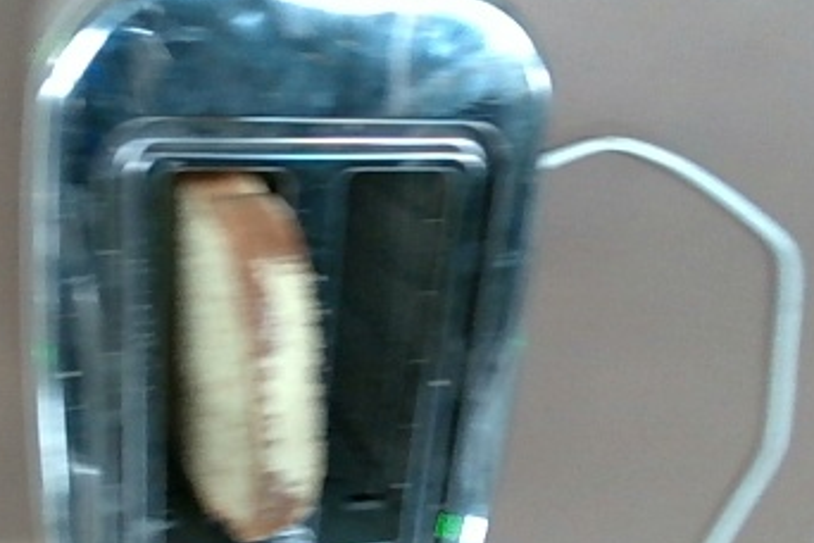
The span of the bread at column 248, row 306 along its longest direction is 11.4 cm.
